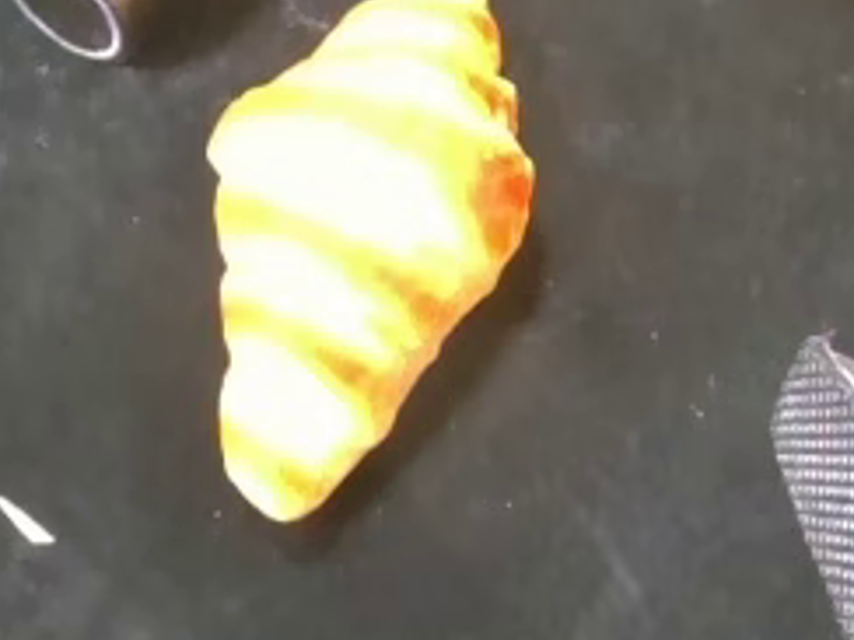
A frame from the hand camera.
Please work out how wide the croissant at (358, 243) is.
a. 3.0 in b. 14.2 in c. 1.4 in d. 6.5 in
a
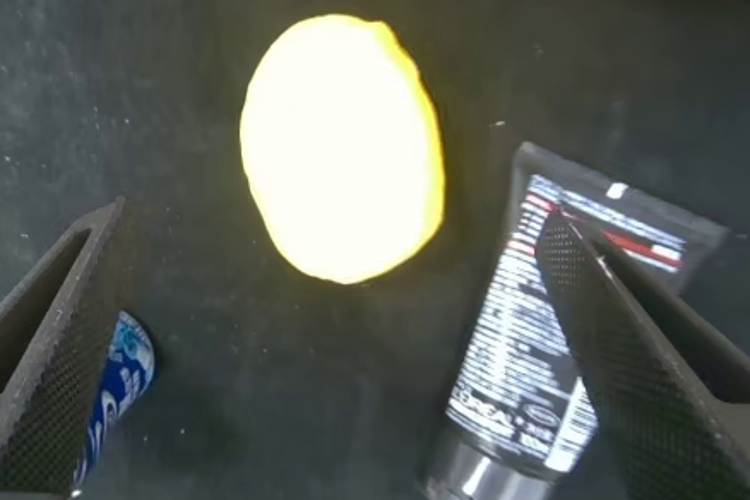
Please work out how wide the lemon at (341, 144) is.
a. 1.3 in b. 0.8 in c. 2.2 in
c
